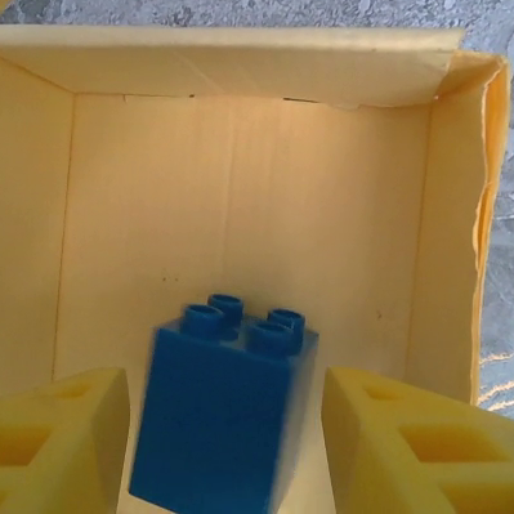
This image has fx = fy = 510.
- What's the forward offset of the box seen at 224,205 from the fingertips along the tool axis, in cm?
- 5.8 centimetres
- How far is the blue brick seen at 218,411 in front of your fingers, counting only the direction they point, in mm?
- 7 millimetres
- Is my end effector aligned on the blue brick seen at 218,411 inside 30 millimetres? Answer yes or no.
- yes
